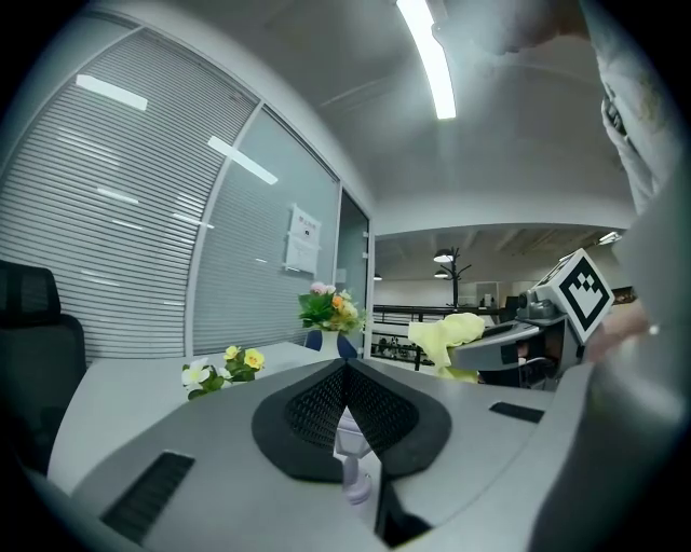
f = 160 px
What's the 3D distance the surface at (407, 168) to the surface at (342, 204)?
About 1.23 m

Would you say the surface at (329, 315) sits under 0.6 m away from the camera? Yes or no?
Yes

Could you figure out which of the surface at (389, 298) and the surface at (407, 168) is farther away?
The surface at (389, 298)

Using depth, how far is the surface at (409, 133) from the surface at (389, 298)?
About 3.16 m

